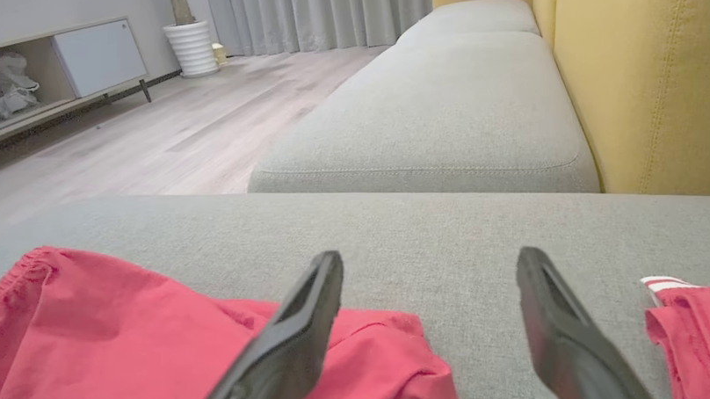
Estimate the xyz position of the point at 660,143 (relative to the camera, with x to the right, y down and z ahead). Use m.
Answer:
(0.370, -0.070, 0.478)

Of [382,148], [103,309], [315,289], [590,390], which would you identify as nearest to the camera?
[590,390]

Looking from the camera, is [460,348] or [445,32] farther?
[445,32]

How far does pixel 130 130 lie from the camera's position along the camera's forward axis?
246.2cm

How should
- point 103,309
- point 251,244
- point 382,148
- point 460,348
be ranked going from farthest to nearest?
point 382,148
point 251,244
point 103,309
point 460,348

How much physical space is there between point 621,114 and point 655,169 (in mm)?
91

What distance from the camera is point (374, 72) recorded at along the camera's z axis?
3.656 feet

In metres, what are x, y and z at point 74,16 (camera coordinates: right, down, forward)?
(-1.717, -1.127, 2.978)

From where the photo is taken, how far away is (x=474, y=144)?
0.642 meters

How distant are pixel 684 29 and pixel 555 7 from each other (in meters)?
1.090

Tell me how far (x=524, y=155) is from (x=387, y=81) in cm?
45.5

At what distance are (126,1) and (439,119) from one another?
338.1 cm

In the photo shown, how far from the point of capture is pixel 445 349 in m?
0.263

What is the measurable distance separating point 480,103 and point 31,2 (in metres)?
2.982

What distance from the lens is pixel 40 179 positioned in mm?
1998

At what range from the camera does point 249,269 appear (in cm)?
38.6

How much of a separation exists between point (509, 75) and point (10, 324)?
0.905 meters

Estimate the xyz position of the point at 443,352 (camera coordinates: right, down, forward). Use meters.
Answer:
(0.055, 0.097, 0.262)

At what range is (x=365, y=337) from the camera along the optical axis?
20.3cm

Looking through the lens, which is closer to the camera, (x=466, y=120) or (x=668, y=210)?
(x=668, y=210)

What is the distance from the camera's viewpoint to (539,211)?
40.0 centimetres

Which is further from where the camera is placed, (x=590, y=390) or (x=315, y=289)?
(x=315, y=289)

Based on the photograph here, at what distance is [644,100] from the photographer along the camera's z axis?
1.590 ft
